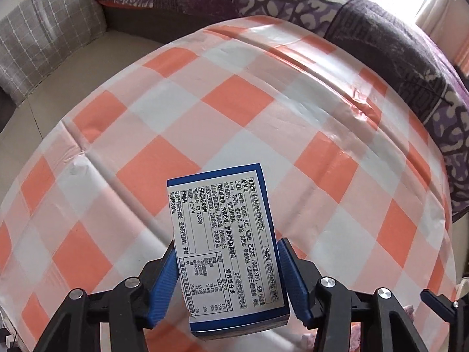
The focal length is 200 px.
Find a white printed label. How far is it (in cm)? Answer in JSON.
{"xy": [226, 239], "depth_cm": 10.3}
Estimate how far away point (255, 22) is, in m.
0.265
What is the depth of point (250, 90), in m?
0.198
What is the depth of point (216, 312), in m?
0.090
